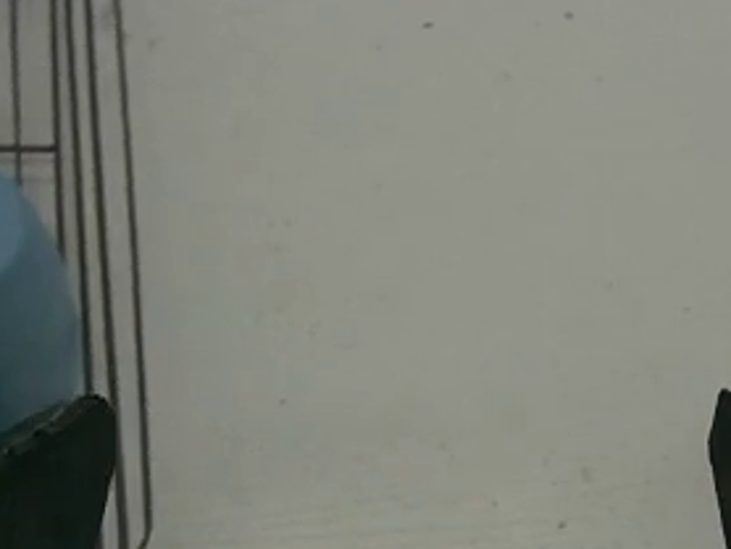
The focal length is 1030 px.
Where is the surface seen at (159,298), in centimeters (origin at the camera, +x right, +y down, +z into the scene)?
(-9.1, 1.1, 46.7)

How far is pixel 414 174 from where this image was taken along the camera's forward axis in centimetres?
53.1

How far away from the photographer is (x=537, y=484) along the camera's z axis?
0.468 meters

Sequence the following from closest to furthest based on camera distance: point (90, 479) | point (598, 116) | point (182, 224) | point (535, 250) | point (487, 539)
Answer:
point (90, 479)
point (487, 539)
point (182, 224)
point (535, 250)
point (598, 116)

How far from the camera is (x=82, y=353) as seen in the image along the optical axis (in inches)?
17.59

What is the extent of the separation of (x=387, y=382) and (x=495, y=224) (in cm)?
10.9

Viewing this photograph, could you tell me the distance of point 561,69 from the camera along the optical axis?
0.590 metres

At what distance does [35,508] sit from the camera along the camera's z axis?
0.127 m

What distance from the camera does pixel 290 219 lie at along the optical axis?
50.1 cm

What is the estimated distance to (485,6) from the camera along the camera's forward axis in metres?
0.597

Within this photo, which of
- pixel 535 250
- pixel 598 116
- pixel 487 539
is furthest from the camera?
pixel 598 116

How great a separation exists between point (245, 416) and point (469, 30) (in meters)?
0.267

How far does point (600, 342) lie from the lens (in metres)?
0.512

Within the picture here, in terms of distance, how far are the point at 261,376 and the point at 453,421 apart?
0.296 feet

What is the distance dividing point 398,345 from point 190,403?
10.0 cm

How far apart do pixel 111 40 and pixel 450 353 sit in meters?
0.229

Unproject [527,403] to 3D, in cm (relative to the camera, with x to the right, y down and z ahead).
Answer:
(7.8, 6.2, 48.7)

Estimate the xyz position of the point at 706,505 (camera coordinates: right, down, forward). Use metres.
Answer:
(0.165, 0.112, 0.483)

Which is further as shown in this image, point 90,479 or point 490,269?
point 490,269

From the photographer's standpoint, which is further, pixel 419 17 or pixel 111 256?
pixel 419 17

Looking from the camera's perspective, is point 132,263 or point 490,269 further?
point 490,269

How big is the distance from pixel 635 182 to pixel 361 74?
163 mm

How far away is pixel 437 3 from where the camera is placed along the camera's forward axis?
0.589 metres
